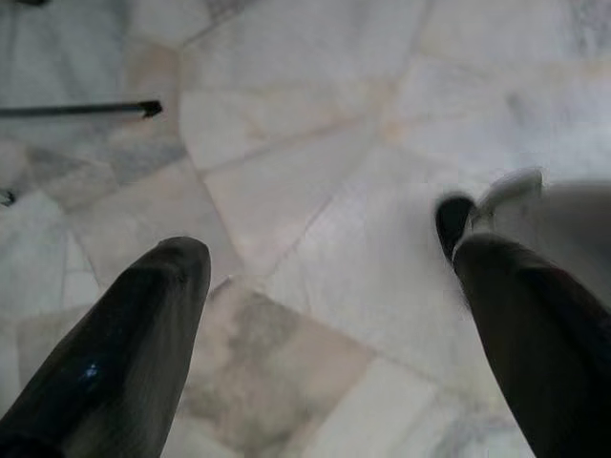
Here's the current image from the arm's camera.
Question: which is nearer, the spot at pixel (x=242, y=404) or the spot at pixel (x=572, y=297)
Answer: the spot at pixel (x=572, y=297)

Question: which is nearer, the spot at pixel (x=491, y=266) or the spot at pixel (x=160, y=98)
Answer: the spot at pixel (x=491, y=266)

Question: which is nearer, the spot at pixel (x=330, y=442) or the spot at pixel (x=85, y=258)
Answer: the spot at pixel (x=330, y=442)

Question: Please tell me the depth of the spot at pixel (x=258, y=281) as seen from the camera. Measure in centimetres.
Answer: around 68.8 cm

